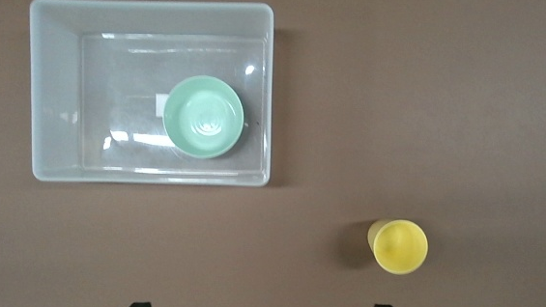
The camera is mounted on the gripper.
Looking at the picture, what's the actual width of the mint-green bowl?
It measures about 121 mm.
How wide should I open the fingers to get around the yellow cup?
81 mm wide.
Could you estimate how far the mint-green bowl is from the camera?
Its depth is about 595 mm.
